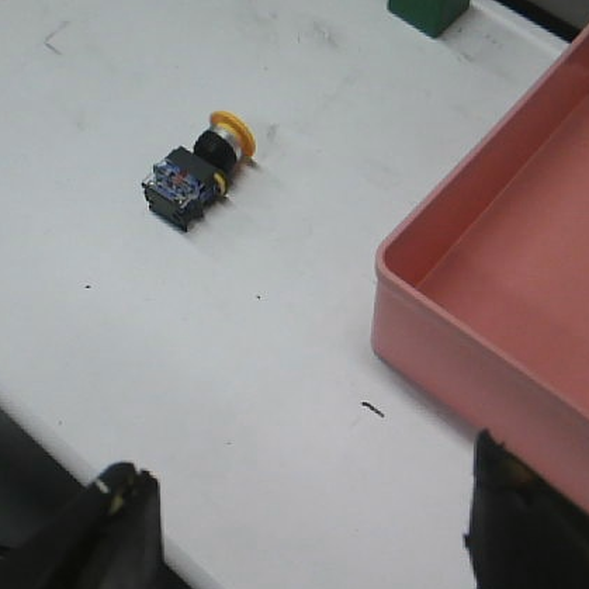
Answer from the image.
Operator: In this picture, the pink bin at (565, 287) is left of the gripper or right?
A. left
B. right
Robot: B. right
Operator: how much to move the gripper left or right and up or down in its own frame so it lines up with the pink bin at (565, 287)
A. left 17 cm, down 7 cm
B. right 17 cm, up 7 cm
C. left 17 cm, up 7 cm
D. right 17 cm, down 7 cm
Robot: D. right 17 cm, down 7 cm
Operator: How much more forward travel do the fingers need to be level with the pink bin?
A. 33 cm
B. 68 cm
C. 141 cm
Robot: A. 33 cm
